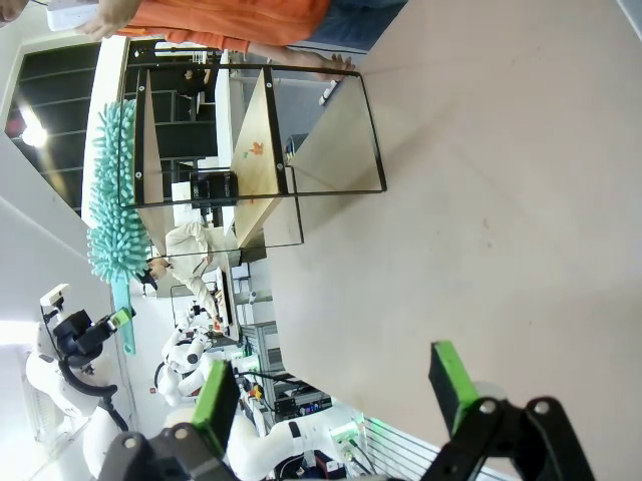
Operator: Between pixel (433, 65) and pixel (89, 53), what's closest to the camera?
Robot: pixel (433, 65)
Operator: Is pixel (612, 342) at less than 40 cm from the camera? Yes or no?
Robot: Yes.
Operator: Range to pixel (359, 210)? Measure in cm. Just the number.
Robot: 59.2
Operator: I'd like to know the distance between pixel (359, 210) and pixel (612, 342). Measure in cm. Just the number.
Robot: 43.7
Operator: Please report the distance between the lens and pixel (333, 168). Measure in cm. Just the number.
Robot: 66.8
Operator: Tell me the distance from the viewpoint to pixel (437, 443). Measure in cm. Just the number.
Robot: 43.3
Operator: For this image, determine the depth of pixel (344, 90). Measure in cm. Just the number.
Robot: 58.9
